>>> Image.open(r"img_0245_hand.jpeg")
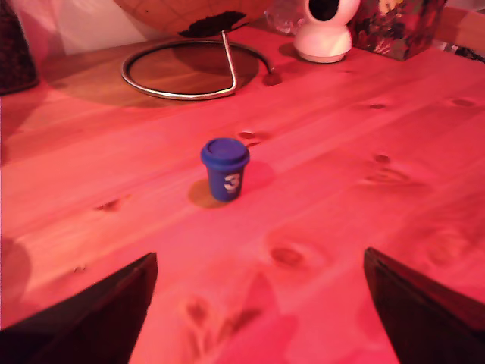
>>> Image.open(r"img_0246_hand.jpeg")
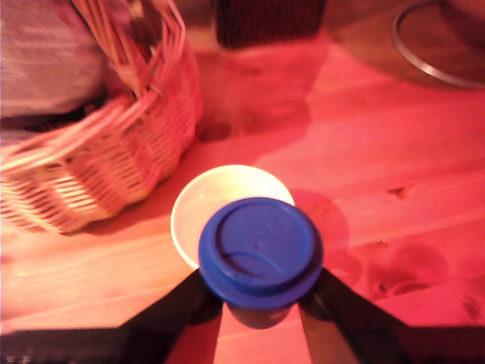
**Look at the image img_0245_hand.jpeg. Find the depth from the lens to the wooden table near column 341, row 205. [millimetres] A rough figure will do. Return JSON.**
{"answer_mm": 264}

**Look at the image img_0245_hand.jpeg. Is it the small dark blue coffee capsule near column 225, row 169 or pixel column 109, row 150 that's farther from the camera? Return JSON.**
{"answer": "pixel column 109, row 150"}

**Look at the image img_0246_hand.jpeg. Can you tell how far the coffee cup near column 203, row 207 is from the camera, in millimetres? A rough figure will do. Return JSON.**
{"answer_mm": 255}

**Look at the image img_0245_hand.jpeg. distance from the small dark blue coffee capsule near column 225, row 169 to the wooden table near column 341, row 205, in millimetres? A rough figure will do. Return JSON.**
{"answer_mm": 96}

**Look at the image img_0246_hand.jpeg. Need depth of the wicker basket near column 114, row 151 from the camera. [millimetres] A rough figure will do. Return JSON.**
{"answer_mm": 233}

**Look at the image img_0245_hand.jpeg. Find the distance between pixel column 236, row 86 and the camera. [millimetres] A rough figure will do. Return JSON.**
{"answer_mm": 399}

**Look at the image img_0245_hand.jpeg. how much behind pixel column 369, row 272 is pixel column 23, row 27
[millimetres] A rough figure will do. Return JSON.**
{"answer_mm": 309}

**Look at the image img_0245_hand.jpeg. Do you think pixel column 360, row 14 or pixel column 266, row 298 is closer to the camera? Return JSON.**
{"answer": "pixel column 266, row 298"}

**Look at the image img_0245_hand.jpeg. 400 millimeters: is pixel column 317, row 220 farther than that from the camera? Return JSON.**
{"answer": false}

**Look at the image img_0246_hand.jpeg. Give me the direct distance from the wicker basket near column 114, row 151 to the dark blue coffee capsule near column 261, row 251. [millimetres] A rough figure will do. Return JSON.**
{"answer_mm": 173}

